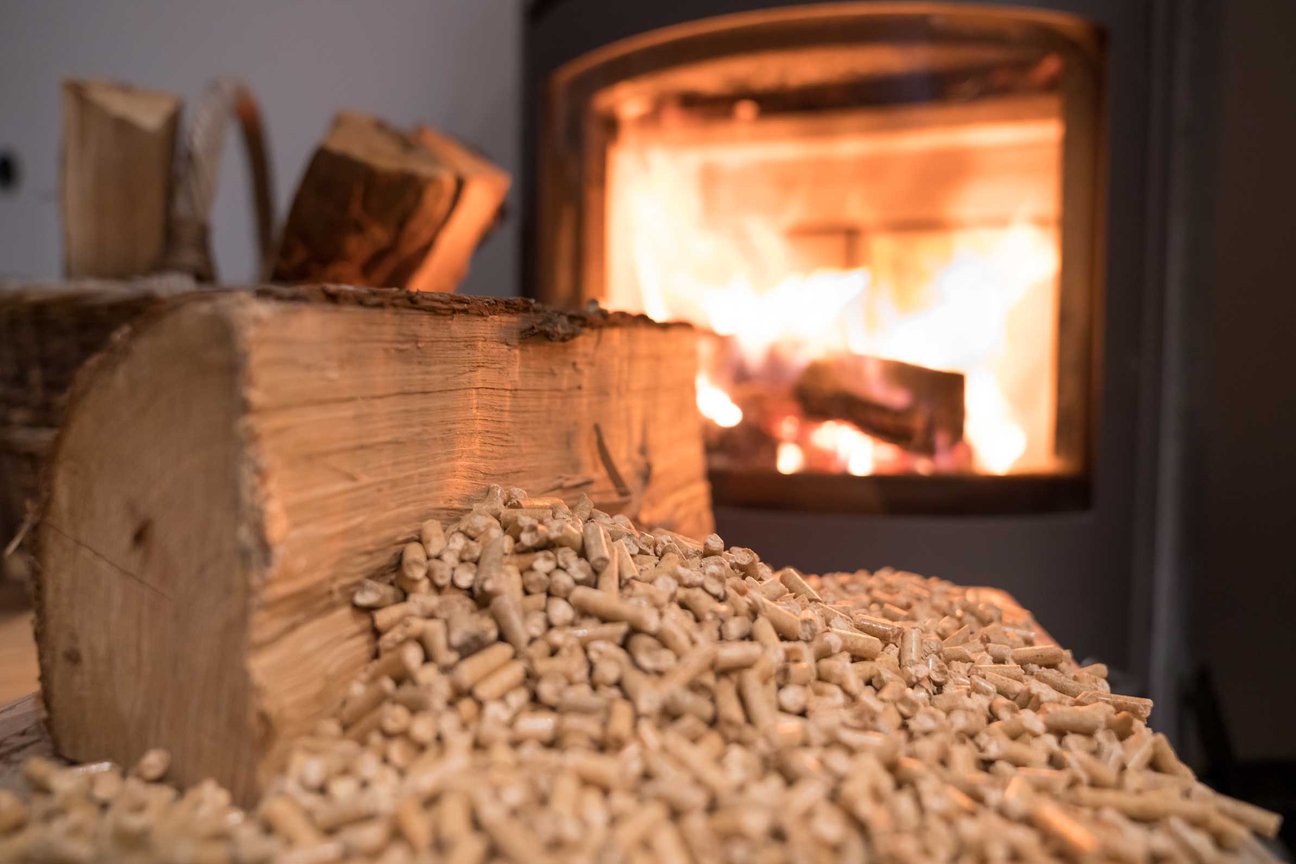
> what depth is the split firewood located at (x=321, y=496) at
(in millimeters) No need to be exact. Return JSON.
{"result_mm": 344}
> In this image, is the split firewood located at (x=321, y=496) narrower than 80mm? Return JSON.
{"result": false}
